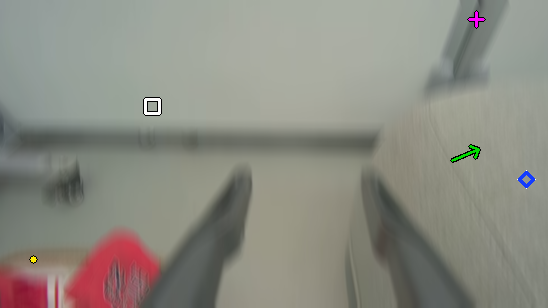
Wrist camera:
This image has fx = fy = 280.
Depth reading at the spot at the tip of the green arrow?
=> It's 18.0 centimeters away.
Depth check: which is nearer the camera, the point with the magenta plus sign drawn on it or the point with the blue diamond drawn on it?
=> The point with the blue diamond drawn on it.
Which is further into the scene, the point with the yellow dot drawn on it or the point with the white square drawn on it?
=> the point with the white square drawn on it
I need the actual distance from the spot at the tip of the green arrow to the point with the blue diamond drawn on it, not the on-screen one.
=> Roughly 3.6 centimeters.
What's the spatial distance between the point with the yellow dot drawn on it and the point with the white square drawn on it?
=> Best guess: 33.9 centimeters.
